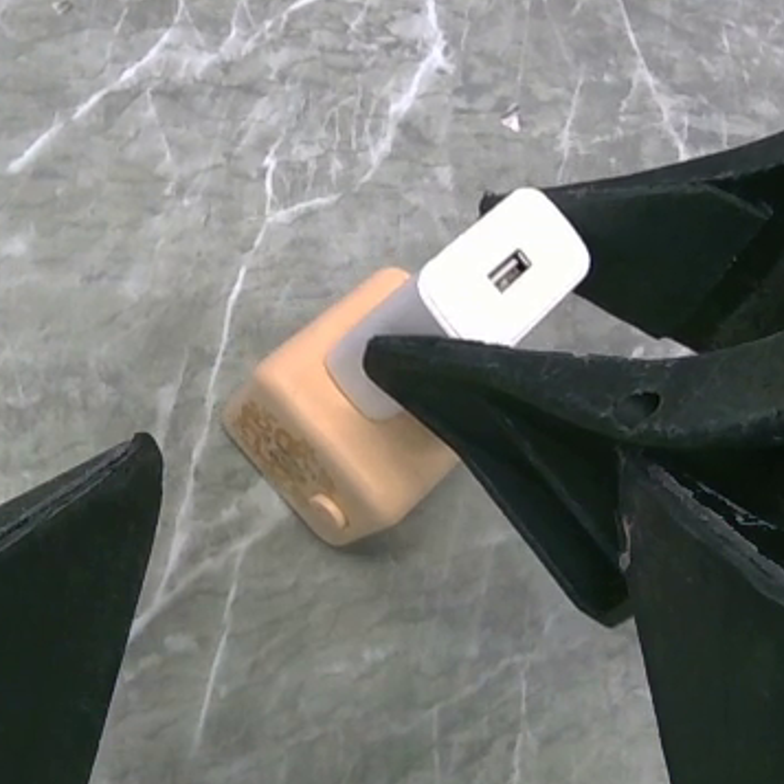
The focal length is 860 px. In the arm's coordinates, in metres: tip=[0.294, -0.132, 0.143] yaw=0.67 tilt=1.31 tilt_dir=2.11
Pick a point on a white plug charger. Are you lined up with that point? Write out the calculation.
White plug charger: at (519, 260)
Spot straight below the gripper: (219, 572)
Offset right in the image ≈ 0.036 m
Offset up in the image ≈ 0.057 m
Image right, in the arm's axes = (cos(yaw), sin(yaw)) = (cos(0.67), sin(0.67)) = (0.784, 0.621)
Image up, in the arm's axes = (-sin(yaw), cos(yaw)) = (-0.621, 0.784)
Move = offset right × image right + offset up × image up = 0.036 × (0.784, 0.621) + 0.057 × (-0.621, 0.784) = (-0.007, 0.067) m
New position = tip + move = (0.294, -0.132) + (-0.007, 0.067) = (0.287, -0.065) m
Length of the move = √((-0.007)² + 0.067²) = 0.067 m
Lined up (within 0.02 m)? 0.067 ≥ 0.02, so no
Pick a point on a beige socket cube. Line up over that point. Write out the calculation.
Beige socket cube: at (352, 473)
Spot straight below the gripper: (219, 572)
Offset right in the image ≈ 0.021 m
Offset up in the image ≈ 0.020 m
Image right, in the arm's axes = (cos(yaw), sin(yaw)) = (cos(0.67), sin(0.67)) = (0.784, 0.621)
Image up, in the arm's axes = (-sin(yaw), cos(yaw)) = (-0.621, 0.784)
Move = offset right × image right + offset up × image up = 0.021 × (0.784, 0.621) + 0.020 × (-0.621, 0.784) = (0.004, 0.029) m
New position = tip + move = (0.294, -0.132) + (0.004, 0.029) = (0.298, -0.103) m
Length of the move = √(0.004² + 0.029²) = 0.029 m
Lined up before moving (within 0.02 m)? 0.029 ≥ 0.02, so no
